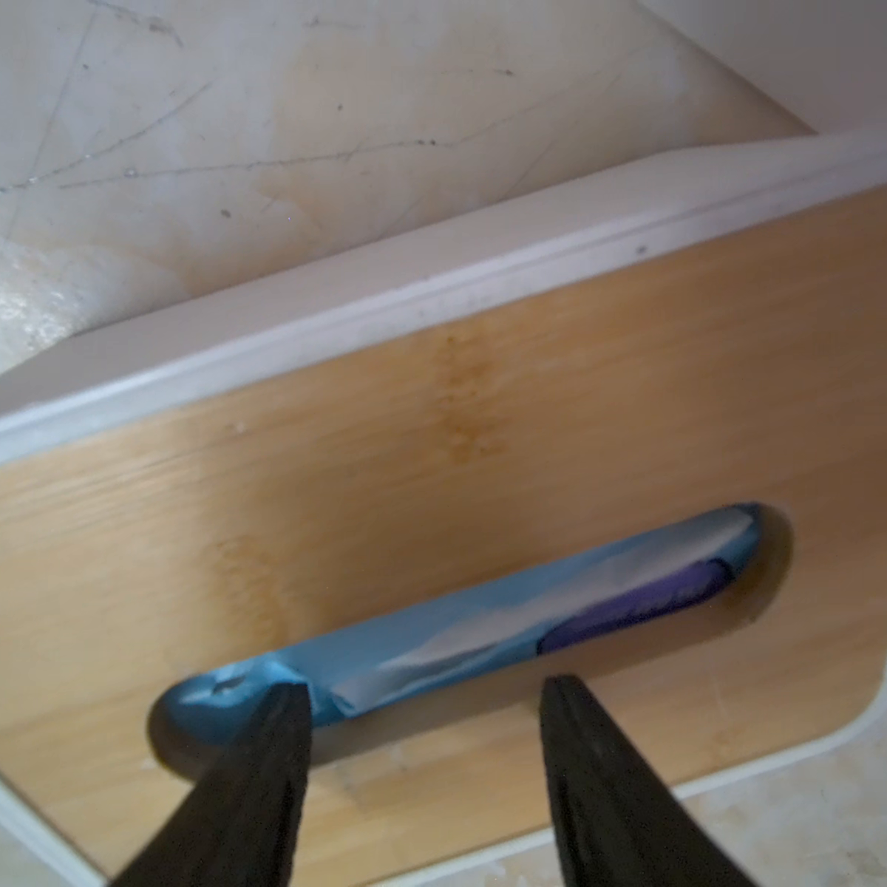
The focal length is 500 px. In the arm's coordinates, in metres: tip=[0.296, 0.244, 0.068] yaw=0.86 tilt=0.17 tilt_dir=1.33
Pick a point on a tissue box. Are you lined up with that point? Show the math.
Tissue box: at (395, 431)
Going straight down, the gripper lands at: (420, 714)
Offset right in the image ≈ -0.004 m
Offset up in the image ≈ 0.057 m
Image right, in the arm's axes = (cos(yaw), sin(yaw)) = (cos(0.86), sin(0.86)) = (0.652, 0.758)
Image up, in the arm's axes = (-sin(yaw), cos(yaw)) = (-0.758, 0.652)
Move = offset right × image right + offset up × image up = -0.004 × (0.652, 0.758) + 0.057 × (-0.758, 0.652) = (-0.046, 0.034) m
Target = tip + move = (0.296, 0.244) + (-0.046, 0.034) = (0.250, 0.278) m
Length of the move = √((-0.046)² + 0.034²) = 0.057 m
Lined up (within 0.02 m)? 0.057 ≥ 0.02, so no
